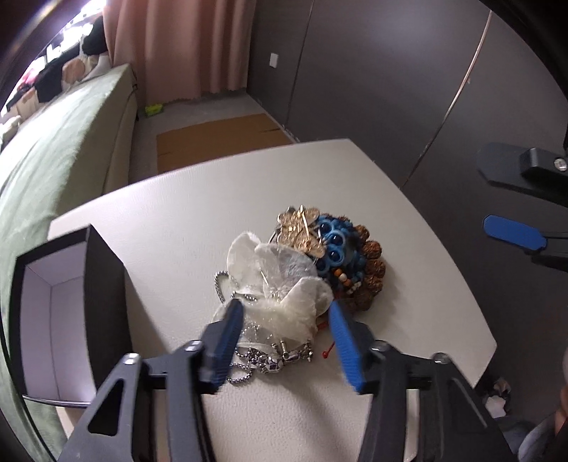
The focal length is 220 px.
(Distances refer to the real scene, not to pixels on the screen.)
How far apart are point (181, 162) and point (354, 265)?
959 mm

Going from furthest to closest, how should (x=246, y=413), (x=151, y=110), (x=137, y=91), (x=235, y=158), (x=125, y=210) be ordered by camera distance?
(x=151, y=110)
(x=137, y=91)
(x=235, y=158)
(x=125, y=210)
(x=246, y=413)

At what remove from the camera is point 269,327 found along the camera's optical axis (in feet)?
0.435

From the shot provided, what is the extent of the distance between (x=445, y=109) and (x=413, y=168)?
21.8cm

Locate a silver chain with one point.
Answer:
(270, 359)

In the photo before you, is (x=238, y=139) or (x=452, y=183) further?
(x=238, y=139)

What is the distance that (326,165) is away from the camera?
25.5 centimetres

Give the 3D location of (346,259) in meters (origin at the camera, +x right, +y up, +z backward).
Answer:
(0.044, -0.009, -0.155)

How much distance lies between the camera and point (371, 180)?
253 millimetres

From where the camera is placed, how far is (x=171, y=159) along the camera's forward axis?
86.6cm

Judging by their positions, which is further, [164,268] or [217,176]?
[217,176]

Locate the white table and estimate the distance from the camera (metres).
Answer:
(178, 220), 0.184 metres

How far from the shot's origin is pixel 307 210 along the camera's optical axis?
15.3 centimetres

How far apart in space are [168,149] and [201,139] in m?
0.179

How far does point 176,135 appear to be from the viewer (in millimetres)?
971

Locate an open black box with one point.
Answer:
(67, 313)

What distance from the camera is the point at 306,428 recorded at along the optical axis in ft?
0.366

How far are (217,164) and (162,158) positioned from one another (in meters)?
0.877

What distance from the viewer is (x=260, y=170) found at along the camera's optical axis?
23.3 centimetres

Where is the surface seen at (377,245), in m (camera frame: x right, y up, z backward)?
(0.081, 0.001, -0.181)
